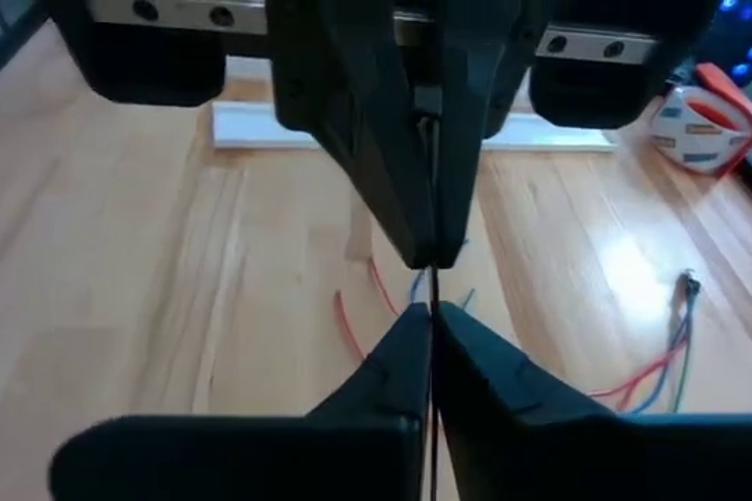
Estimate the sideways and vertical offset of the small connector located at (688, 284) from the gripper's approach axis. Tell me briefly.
Move 219 mm right and 97 mm down.
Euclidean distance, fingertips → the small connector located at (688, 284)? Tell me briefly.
Around 333 mm, I'd say.
